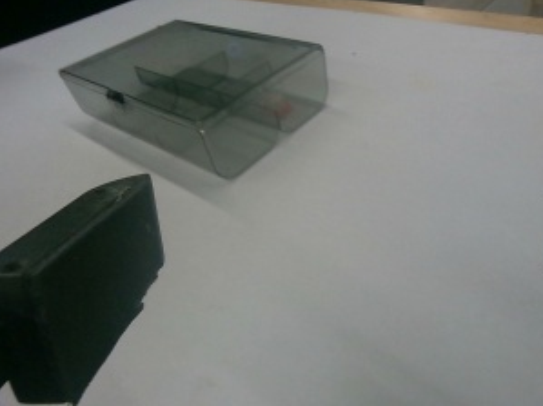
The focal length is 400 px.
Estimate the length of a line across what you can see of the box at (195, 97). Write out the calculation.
True span ≈ 20.6 cm
Opposite edges: (60, 75), (310, 117)
Span in pixels = √((310 − 60)² + (117 − 75)²) = 254 px
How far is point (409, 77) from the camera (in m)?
0.345
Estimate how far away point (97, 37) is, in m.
0.532
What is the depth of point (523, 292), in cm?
17.7
